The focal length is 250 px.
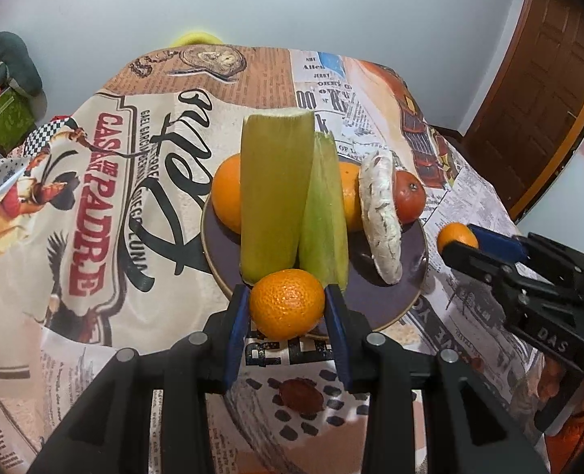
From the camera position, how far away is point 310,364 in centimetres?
14.9

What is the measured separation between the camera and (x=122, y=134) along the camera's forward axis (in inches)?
9.52

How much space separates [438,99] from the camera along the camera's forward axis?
4.676 ft

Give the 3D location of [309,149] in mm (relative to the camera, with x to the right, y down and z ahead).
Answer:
(9, -42, 114)

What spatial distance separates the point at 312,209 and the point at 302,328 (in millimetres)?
70

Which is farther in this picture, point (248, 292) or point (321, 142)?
point (321, 142)

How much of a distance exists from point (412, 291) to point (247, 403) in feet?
0.472

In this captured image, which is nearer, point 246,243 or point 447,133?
point 246,243

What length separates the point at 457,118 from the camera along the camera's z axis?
5.333 feet

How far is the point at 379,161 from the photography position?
6.30 inches

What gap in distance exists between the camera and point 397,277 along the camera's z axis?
0.178 meters

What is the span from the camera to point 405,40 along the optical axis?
0.999 metres

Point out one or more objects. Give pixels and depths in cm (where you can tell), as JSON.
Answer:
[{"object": "mandarin", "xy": [287, 304], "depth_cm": 12.5}, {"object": "wooden door", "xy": [539, 100]}, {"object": "dark round plate", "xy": [384, 303], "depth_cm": 17.4}, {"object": "printed newspaper-pattern cloth", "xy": [117, 210], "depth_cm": 19.1}]

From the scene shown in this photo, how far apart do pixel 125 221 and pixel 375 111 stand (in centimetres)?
39.2

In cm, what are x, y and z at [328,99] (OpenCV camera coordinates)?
(6.1, -22.9, 36.8)

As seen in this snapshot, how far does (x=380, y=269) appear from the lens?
0.172 m

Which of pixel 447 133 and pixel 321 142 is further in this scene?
pixel 447 133

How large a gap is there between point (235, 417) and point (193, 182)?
8.00 inches
